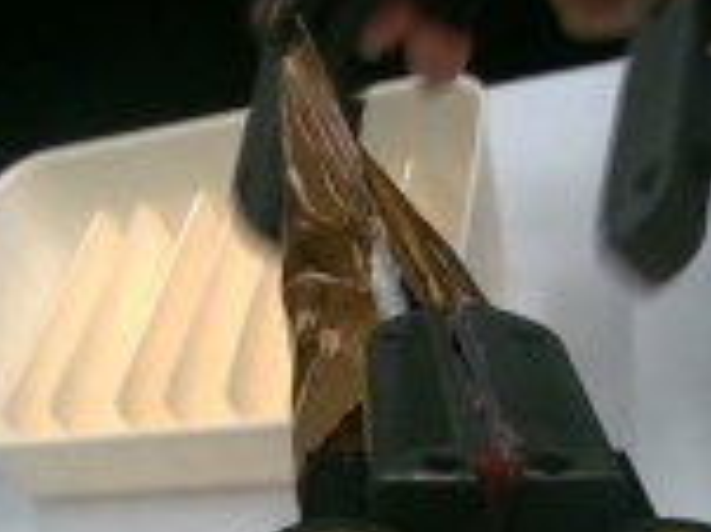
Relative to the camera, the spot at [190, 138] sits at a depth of 46.0 cm.
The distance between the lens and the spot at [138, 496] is 42.9 cm.
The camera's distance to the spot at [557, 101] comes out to 55.0 cm.
